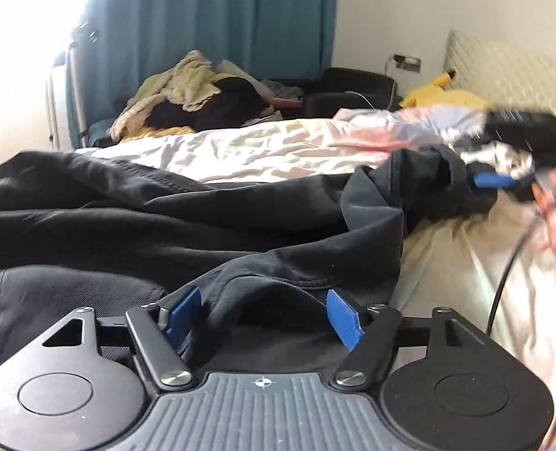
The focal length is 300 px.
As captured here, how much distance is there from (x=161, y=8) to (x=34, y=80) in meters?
0.75

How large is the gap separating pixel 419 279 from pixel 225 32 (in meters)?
1.65

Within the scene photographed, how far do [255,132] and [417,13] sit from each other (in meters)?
1.40

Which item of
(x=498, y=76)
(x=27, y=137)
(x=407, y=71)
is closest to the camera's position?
(x=498, y=76)

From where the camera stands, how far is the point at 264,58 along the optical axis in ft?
5.26

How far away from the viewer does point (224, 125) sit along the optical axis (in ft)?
3.76

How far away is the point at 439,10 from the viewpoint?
3.542ft

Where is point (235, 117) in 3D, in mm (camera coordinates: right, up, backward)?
(-173, 449, -1173)

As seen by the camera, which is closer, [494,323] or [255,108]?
[494,323]

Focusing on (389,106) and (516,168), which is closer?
(516,168)

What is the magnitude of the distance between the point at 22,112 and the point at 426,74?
2127mm

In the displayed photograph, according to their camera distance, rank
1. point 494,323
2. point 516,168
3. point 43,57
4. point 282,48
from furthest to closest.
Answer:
1. point 282,48
2. point 43,57
3. point 516,168
4. point 494,323

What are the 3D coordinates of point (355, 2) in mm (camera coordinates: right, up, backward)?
(525, 1453, -1502)

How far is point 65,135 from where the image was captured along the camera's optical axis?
3.445ft

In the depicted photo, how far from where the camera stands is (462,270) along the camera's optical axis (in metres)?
0.28

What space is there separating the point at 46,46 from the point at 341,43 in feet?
5.78

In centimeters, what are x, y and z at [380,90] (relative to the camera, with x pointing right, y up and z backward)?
(57.9, 74.8, -147.7)

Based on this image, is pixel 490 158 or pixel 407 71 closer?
pixel 490 158

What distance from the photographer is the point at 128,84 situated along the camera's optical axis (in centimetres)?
126.7

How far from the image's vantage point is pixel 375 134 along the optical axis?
0.62 meters

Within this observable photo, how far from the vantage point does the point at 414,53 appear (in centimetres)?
133.1

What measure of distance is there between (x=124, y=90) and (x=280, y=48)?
3.198 ft

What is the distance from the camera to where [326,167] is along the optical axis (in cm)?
51.3
